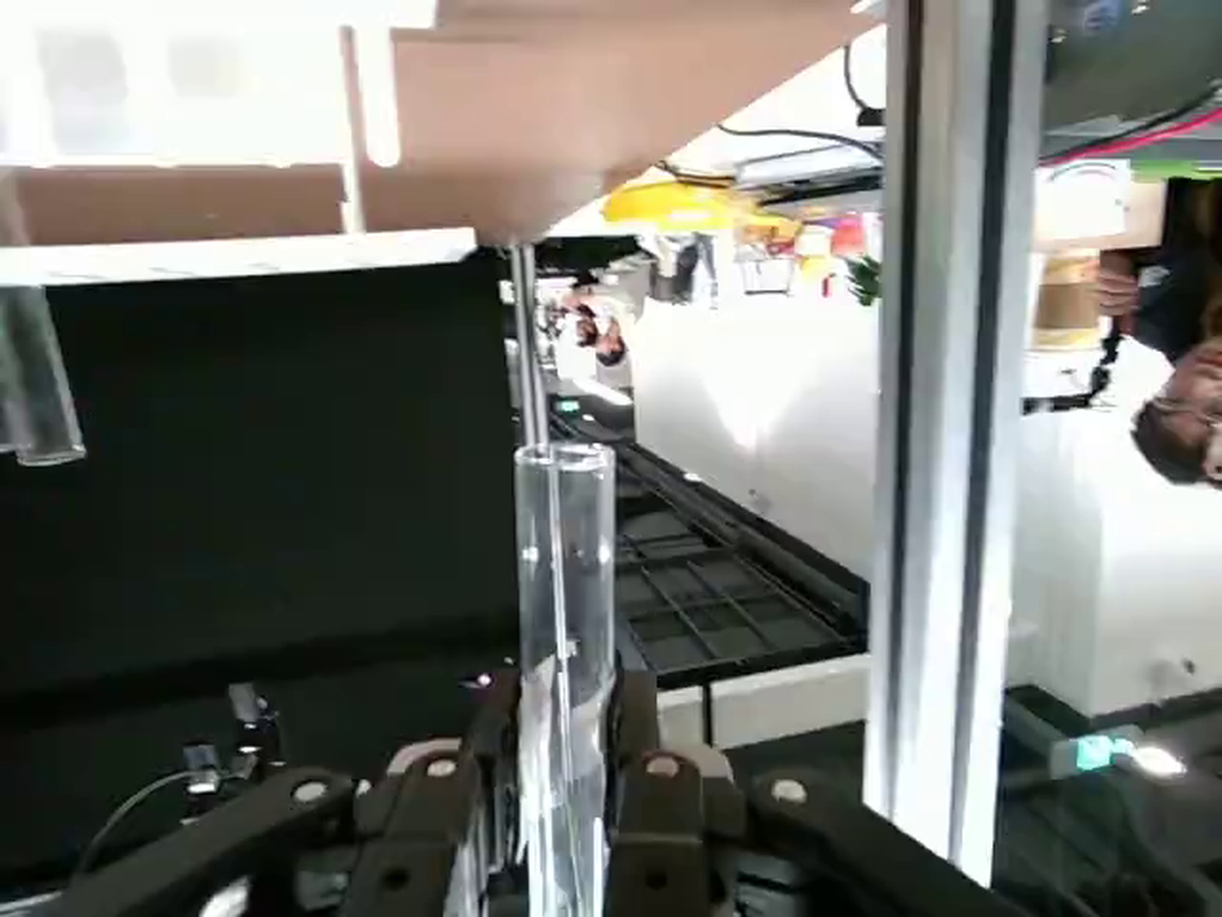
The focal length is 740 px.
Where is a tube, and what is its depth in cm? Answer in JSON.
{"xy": [566, 478], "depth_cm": 13.5}
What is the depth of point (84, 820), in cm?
137.1
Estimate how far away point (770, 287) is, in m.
1.226
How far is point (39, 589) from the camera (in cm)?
130.1
